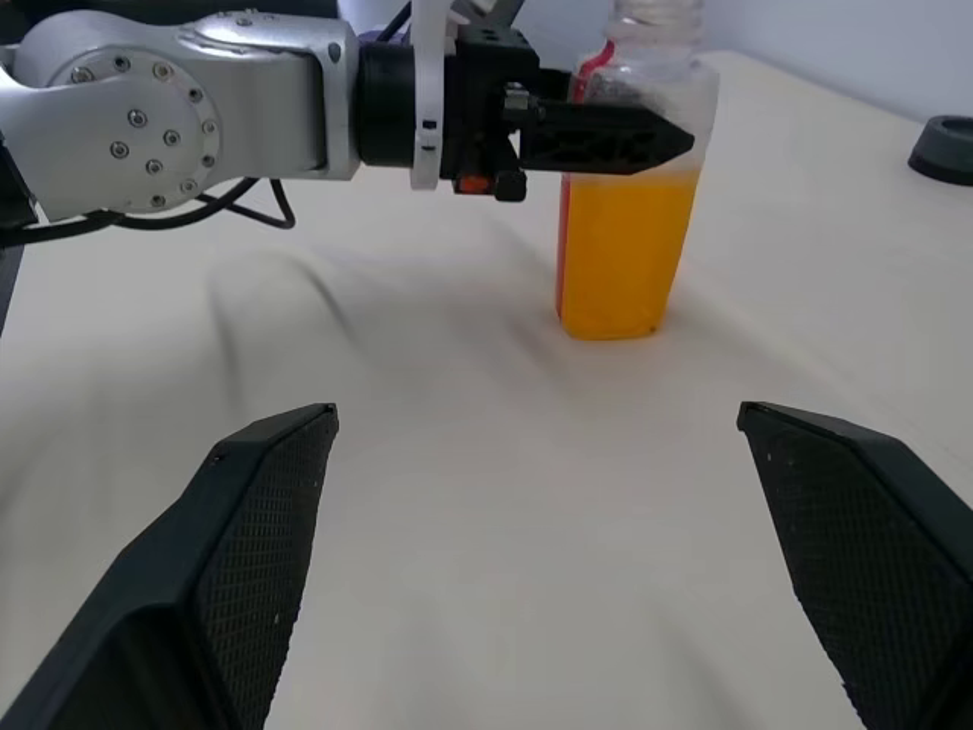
please estimate depth for the bright orange-yellow translucent drink
Measure in cm. Digits only.
27.4

Give your best guess for how wide the bright orange-yellow translucent drink is. Measure in cm. Digits only.
5.9

